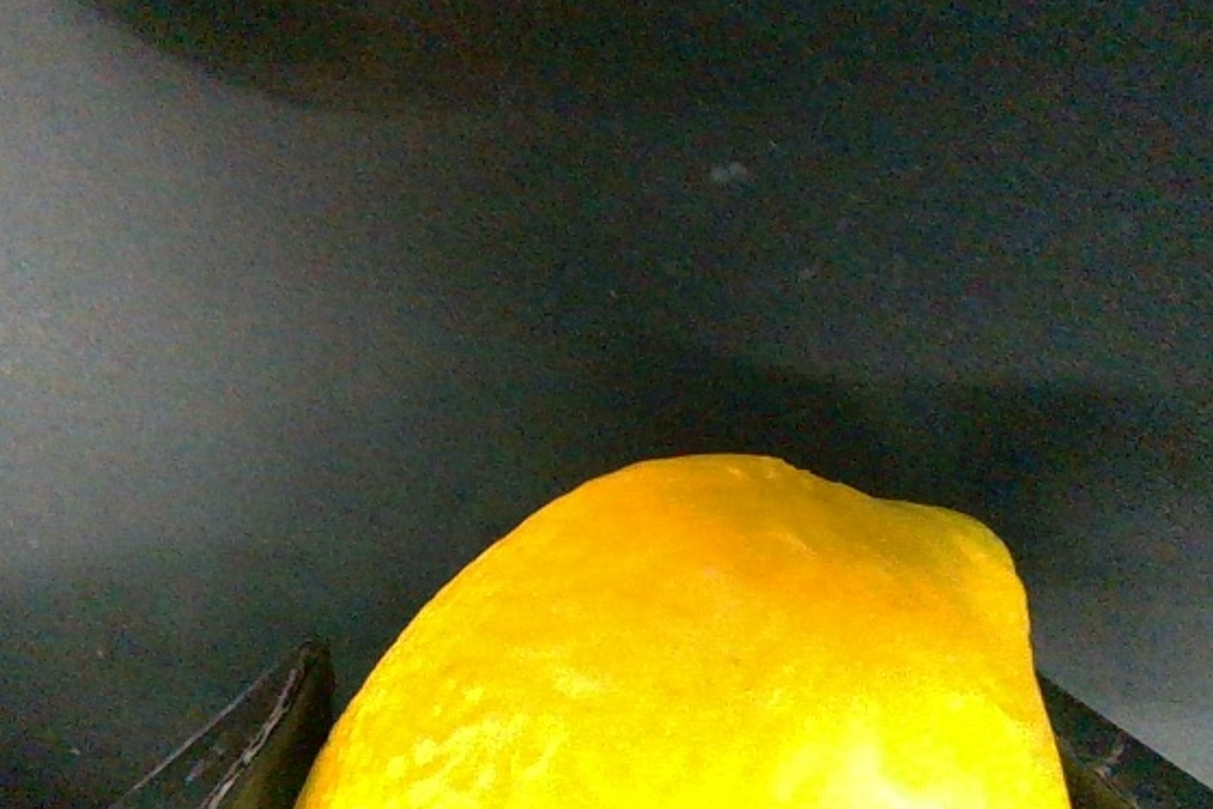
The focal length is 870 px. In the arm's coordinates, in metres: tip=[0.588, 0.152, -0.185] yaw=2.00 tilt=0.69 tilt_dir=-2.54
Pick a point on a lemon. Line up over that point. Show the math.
Lemon: at (674, 755)
Going straight down, the gripper lands at: (633, 674)
Offset right in the picture ~ 0.005 m
Offset up in the picture ~ -0.002 m
Picture right, in the arm's axes = (cos(yaw), sin(yaw)) = (cos(2.00), sin(2.00)) = (-0.416, 0.909)
Picture up, in the arm's axes = (-sin(yaw), cos(yaw)) = (-0.909, -0.416)
Move = offset right * picture right + offset up * picture up = 0.005 * (-0.416, 0.909) + (-0.002) * (-0.909, -0.416) = (0.000, 0.005) m
Target = tip + move = (0.588, 0.152) + (0.000, 0.005) = (0.588, 0.157) m
Distance to move = sqrt(0.000**2 + 0.005**2) = 0.005 m
Already lined up (within 0.02 m)? 0.005 < 0.02, so yes
